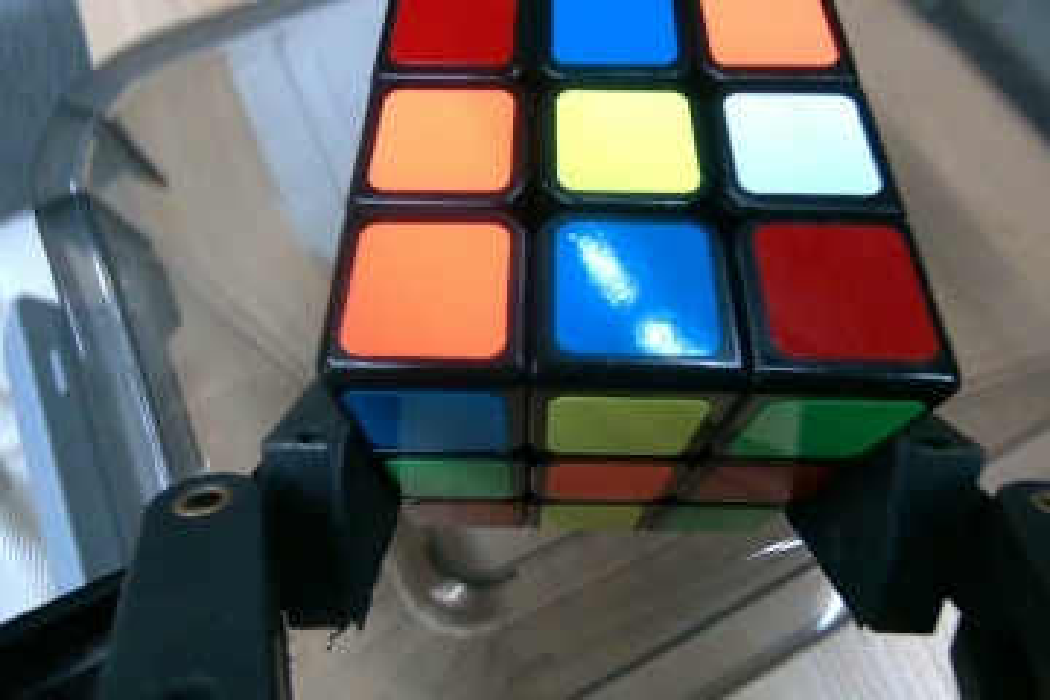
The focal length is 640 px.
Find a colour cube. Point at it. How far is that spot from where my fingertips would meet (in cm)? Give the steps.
Where the fingertips would meet: pixel (573, 398), depth ≈ 11.2 cm
Colour cube: pixel (634, 339), depth ≈ 6.1 cm
Forward = object depth - fingertip depth = 6.1 - 11.2 = -5.1 cm
Right of the fingertips ≈ 0.2 cm
Down from the fingertips ≈ -0.9 cm
Straight-line distance = sqrt(forward^2 + right^2 + down^2) = sqrt((-5.1)^2 + 0.2^2 + (-0.9)^2) = 5.2 cm
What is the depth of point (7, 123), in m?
1.075
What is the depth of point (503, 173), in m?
0.068
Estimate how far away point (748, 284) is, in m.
0.063
